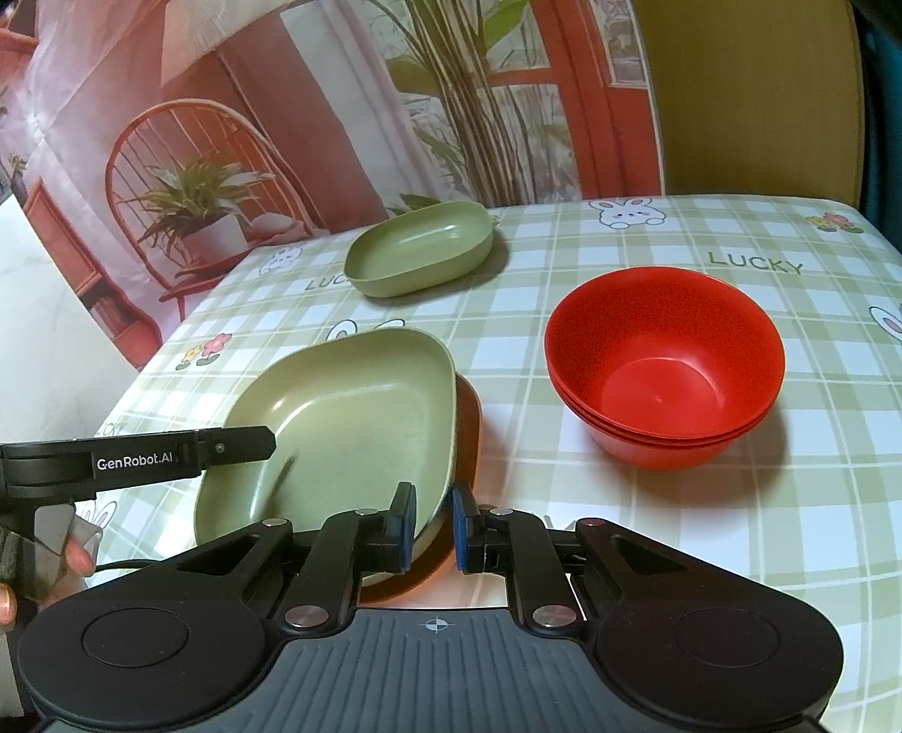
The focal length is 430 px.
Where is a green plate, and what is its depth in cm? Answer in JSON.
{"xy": [424, 248], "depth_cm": 43.8}
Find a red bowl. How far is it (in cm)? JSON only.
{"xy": [662, 352], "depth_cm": 22.3}
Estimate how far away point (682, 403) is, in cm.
20.4
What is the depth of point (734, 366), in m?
0.184
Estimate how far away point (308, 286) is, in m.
0.477
